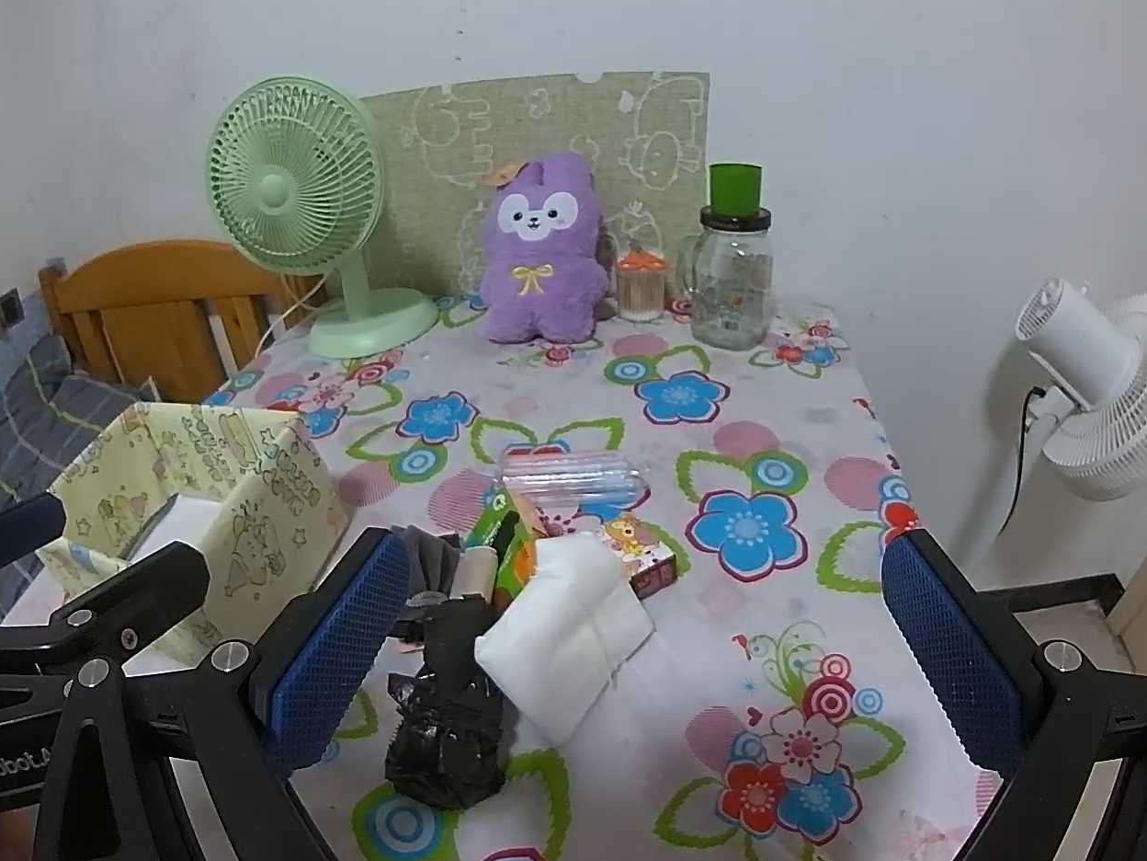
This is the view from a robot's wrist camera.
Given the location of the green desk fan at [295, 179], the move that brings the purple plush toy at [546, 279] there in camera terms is 23.2 cm to the left, 8.7 cm up and 13.5 cm back.
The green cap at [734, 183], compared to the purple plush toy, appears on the right side in the image.
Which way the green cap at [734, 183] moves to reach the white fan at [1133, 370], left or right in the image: right.
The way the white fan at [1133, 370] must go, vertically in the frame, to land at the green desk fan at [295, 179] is up.
